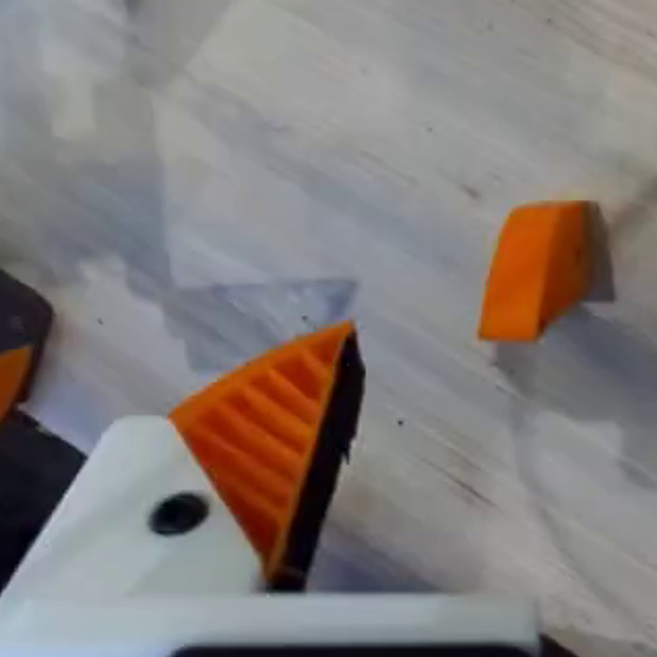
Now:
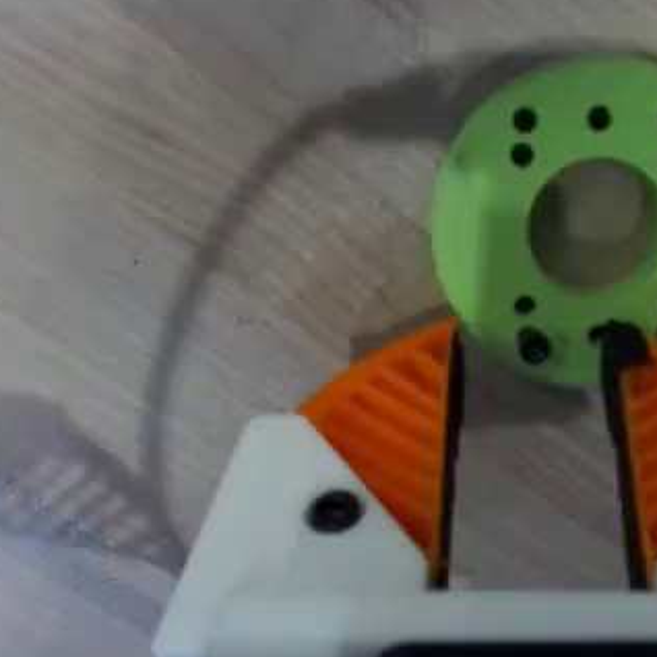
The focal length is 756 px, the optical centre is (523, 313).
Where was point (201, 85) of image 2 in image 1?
out of view
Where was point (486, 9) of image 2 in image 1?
out of view
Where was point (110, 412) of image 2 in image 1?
[282, 34]
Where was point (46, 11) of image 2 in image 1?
out of view
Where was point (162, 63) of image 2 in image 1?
out of view
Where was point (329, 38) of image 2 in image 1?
out of view
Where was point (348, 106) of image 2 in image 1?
out of view
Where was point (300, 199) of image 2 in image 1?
out of view
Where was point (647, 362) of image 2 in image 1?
on the gripper
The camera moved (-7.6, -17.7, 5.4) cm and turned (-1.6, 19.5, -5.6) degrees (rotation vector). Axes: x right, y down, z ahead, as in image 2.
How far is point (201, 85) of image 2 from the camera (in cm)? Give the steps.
In image 1: out of view, so can't triangulate
Depth by eye: about 20.5 cm
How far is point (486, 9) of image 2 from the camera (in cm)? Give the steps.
In image 1: out of view, so can't triangulate
Depth by eye: about 20.3 cm
